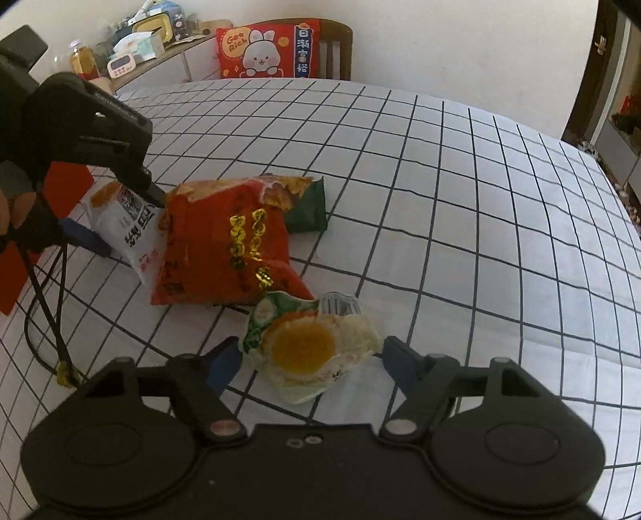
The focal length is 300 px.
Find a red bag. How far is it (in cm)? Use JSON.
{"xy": [228, 240], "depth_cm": 14.0}
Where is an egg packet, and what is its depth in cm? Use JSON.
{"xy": [310, 344], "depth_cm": 13.1}
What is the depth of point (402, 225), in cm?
20.9
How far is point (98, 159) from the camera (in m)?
0.129
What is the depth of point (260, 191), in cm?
15.0
